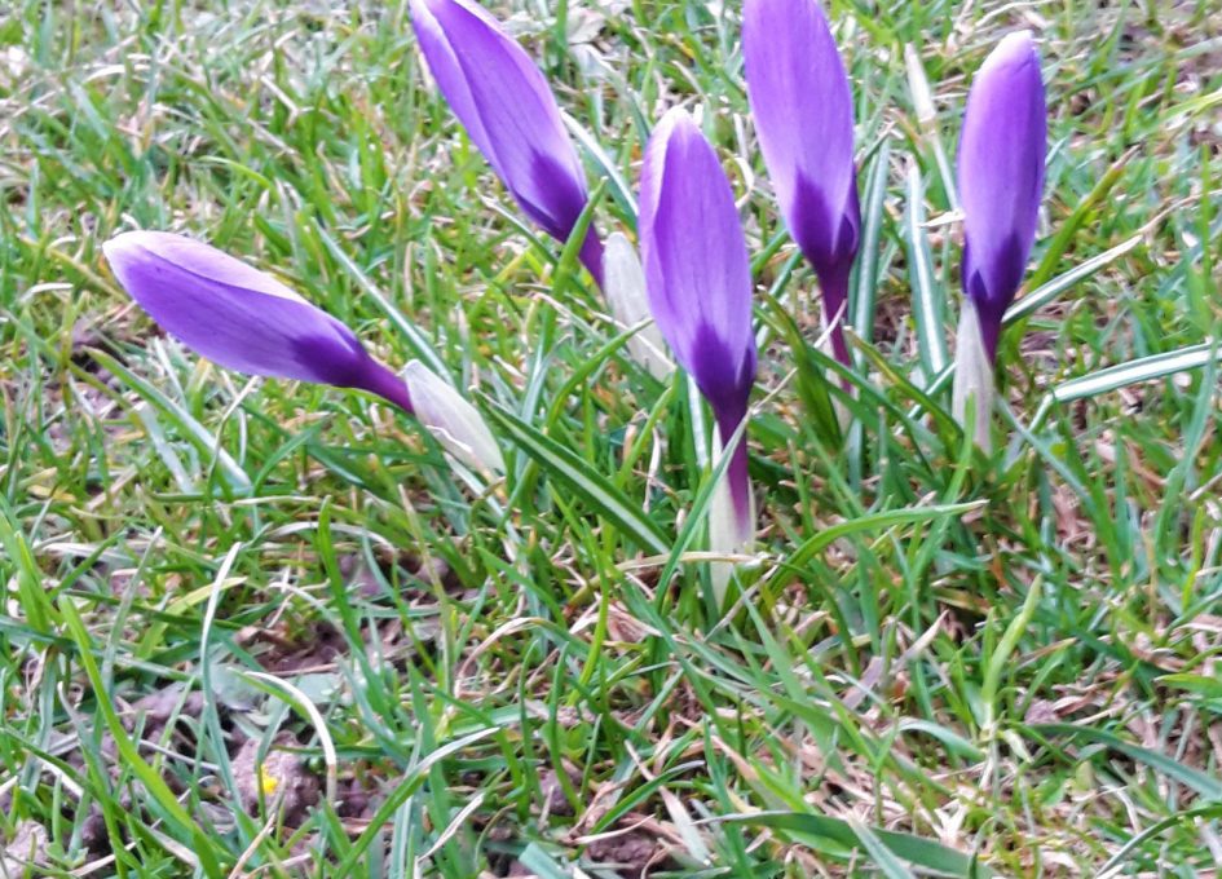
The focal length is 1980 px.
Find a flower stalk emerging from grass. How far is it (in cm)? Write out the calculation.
Pixel: (702, 299)
Edges: (675, 109), (718, 597)
Apparent size = √((718 - 675)² + (597 - 109)²) = 490 px
Real size ≈ 6.7 cm
Depth = focal length × real size / apparent size = 1980 × 6.7 / 490 = 27.1 cm
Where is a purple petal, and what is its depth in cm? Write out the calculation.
Pixel: (242, 314)
Edges: (102, 247), (410, 402)
Apparent size = √((410 - 102)² + (402 - 247)²) = 345 px
Real size ≈ 5.1 cm
Depth = focal length × real size / apparent size = 1980 × 5.1 / 345 = 29.3 cm
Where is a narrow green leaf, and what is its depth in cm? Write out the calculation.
Pixel: (925, 283)
Edges: (909, 164), (935, 374)
Apparent size = √((935 - 909)² + (374 - 164)²) = 212 px
Real size ≈ 3.5 cm
Depth = focal length × real size / apparent size = 1980 × 3.5 / 212 = 32.7 cm
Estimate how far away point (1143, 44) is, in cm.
41.3
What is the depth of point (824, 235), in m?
0.30
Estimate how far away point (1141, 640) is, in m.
0.29
